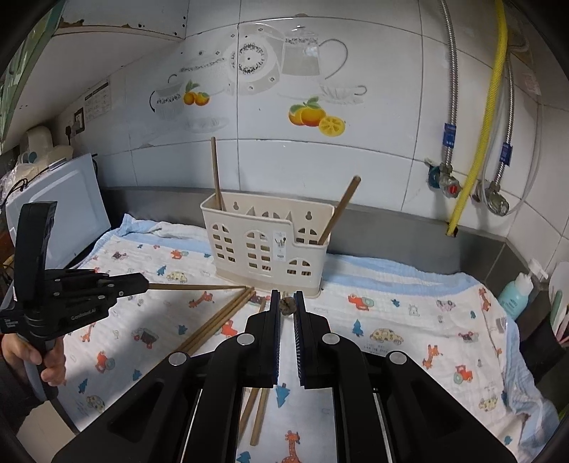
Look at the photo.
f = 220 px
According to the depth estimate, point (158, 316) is 30.3 cm from the camera.
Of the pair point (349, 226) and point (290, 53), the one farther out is point (349, 226).
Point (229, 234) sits 32.0 cm from the camera.
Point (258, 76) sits 30.6 cm from the camera.
